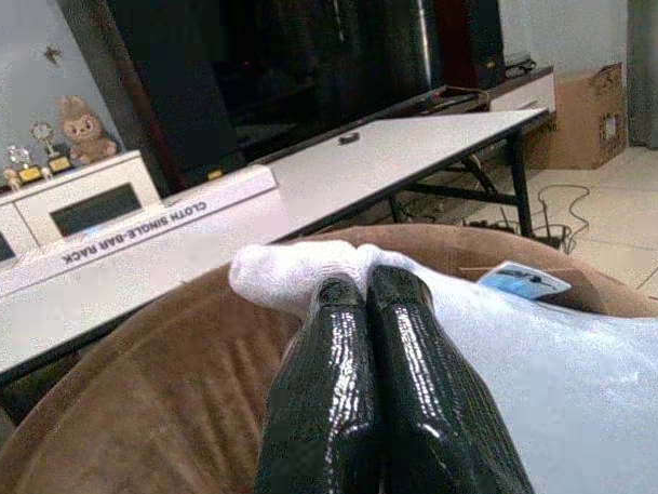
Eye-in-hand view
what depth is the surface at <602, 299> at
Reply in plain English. 0.493m, roughly.
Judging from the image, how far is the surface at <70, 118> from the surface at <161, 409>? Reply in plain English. Looks like 1.201m.
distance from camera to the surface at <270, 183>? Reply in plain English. About 1.097m from the camera.
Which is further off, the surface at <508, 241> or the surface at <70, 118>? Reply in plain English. The surface at <70, 118> sits farther back.
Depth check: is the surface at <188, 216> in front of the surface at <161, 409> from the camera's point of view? no
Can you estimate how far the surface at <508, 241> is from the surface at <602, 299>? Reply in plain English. Around 0.142m.
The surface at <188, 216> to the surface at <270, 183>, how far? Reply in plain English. Roughly 0.213m.
